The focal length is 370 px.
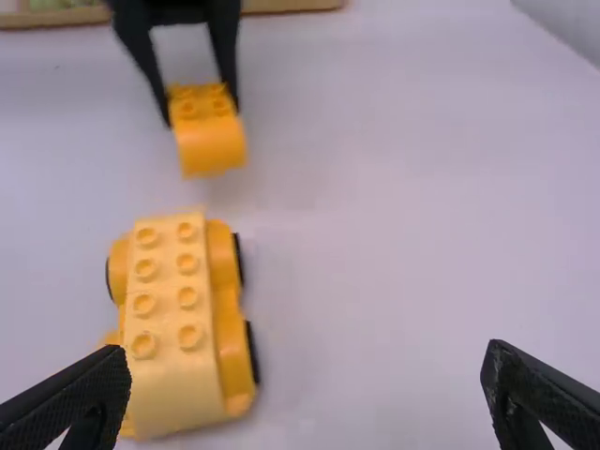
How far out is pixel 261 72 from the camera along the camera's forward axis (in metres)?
0.318

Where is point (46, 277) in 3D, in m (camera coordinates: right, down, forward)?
(-0.133, 0.025, 0.190)

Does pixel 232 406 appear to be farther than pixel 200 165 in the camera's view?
No

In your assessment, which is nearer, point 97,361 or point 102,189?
point 97,361

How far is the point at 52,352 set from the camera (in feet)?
0.549

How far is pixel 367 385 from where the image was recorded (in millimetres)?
165

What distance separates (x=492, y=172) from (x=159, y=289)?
0.227m

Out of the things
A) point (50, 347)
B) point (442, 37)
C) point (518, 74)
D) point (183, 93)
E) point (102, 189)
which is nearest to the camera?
point (50, 347)

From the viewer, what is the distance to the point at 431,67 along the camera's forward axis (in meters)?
0.337

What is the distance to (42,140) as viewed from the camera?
25.5cm

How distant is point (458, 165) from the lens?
257mm

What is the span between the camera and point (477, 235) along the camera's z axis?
0.220m

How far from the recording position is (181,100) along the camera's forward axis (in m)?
0.187

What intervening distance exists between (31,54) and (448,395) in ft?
1.349

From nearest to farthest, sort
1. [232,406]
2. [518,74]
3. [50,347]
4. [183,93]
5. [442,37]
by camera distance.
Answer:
[232,406], [50,347], [183,93], [518,74], [442,37]

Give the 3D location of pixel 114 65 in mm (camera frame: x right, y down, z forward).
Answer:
(-162, -143, 316)

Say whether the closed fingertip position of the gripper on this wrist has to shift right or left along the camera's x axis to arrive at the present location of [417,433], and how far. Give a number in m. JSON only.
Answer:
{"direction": "right", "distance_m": 0.048}

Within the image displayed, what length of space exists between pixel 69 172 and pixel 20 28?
21.8 centimetres

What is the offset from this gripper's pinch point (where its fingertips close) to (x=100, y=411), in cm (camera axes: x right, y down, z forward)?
(-4.6, 0.7, -1.2)

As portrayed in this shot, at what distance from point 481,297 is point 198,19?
9.15 inches

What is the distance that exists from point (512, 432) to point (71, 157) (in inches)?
10.89

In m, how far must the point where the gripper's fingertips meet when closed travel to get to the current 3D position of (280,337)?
0.084

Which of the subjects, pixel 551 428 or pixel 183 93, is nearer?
pixel 551 428

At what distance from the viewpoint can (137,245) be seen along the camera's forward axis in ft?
0.511

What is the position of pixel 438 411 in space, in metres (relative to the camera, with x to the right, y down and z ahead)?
(0.060, 0.079, 0.159)

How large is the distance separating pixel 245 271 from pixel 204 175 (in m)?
0.054

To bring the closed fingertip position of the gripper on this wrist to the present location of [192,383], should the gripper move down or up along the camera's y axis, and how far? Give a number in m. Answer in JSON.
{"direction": "down", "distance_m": 0.021}
